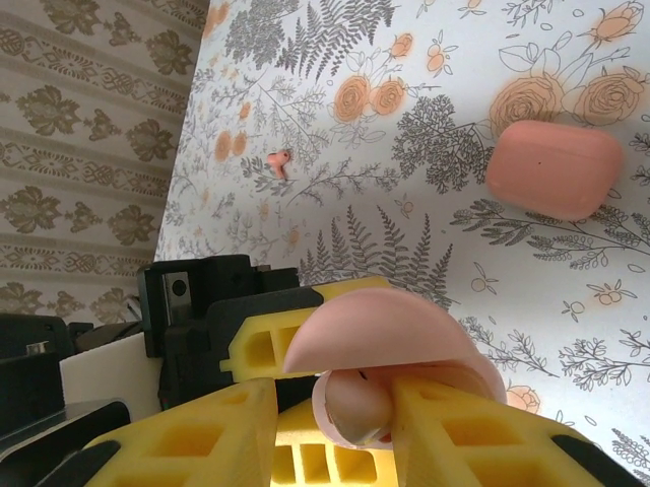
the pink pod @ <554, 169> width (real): 0.06 m
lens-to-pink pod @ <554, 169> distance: 0.19 m
